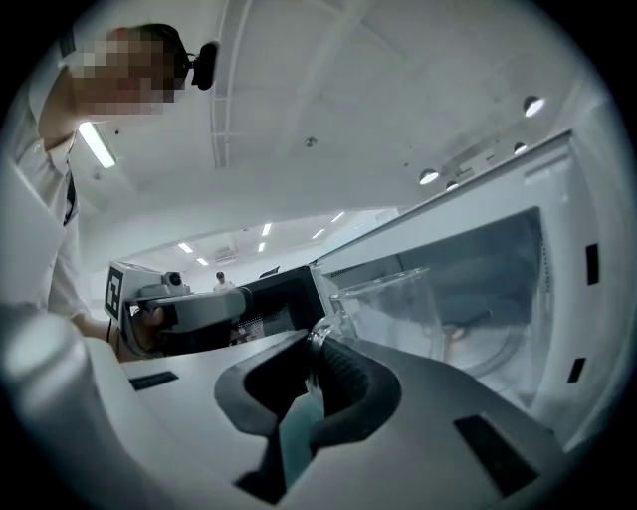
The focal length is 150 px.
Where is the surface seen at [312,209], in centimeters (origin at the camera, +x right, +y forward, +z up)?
(-11.6, 299.4, 92.2)

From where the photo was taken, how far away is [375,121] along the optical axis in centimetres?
227.7

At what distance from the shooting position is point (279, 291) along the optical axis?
253 mm

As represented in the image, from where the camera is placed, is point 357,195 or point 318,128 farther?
point 357,195

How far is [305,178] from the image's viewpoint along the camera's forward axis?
285.2 centimetres

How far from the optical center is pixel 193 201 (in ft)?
6.59

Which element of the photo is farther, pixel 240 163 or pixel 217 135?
pixel 240 163

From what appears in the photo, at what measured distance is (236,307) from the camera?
130 millimetres

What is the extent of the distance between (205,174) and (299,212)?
185.3 cm

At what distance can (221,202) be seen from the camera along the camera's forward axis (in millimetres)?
2238

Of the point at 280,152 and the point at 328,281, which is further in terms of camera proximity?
the point at 280,152

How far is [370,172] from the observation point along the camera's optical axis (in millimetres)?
3551

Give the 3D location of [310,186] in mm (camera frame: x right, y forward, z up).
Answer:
(-157, 2923, 1396)

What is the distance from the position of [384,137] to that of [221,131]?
10.463 ft

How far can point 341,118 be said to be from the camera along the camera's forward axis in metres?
2.13

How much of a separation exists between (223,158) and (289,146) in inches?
46.89

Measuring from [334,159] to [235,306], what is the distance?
12.086 feet

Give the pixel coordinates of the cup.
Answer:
[399,309]
